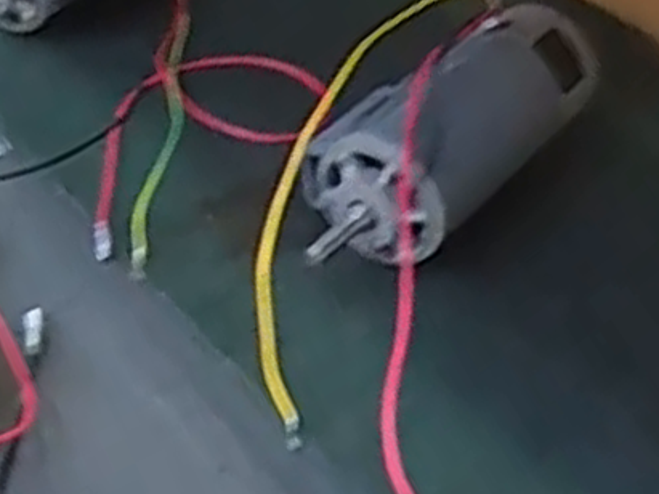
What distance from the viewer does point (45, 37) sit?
83.2 centimetres

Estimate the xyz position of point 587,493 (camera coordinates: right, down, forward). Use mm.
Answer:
(125, 120, 584)

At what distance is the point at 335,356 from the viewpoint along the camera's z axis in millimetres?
622

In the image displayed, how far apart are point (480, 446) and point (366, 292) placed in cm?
11.0

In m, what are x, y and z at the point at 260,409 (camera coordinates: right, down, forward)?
(-0.036, 0.084, 0.600)

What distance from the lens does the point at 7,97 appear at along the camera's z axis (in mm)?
829

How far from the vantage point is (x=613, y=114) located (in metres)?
0.71

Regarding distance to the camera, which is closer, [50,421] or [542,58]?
[50,421]

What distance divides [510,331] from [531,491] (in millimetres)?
94

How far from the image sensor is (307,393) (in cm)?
60.6

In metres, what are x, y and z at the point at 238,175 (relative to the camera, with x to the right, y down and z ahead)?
(-0.058, -0.045, 0.742)

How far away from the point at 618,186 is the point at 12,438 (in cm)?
36.5

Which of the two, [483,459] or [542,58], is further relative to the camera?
[542,58]

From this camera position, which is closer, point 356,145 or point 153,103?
point 356,145

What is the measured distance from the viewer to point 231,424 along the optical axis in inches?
23.31

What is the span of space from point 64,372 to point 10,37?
0.31 meters

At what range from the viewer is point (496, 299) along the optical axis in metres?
0.65

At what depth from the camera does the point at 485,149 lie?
2.298 feet

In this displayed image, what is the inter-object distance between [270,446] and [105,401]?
0.287 feet

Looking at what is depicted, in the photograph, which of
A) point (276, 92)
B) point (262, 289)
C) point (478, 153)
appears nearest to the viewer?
point (262, 289)

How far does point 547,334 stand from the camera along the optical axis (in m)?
0.64

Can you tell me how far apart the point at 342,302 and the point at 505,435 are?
11.3cm

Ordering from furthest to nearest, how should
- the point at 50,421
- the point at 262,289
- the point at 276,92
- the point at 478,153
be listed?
the point at 276,92 → the point at 478,153 → the point at 262,289 → the point at 50,421
